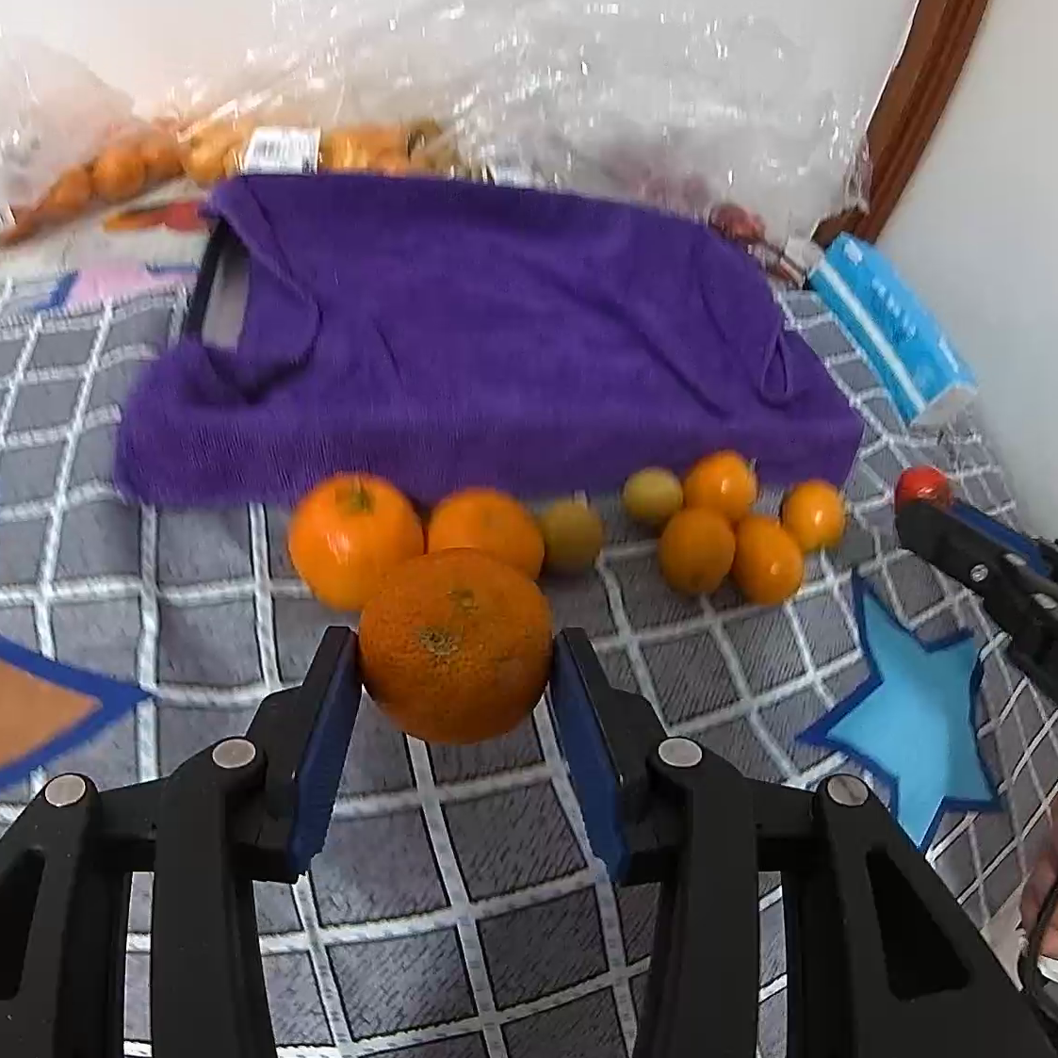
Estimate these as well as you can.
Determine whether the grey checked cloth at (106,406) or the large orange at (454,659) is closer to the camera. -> The large orange
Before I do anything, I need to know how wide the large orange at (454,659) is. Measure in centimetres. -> 3.6 cm
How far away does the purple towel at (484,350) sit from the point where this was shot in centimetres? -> 27.2 cm
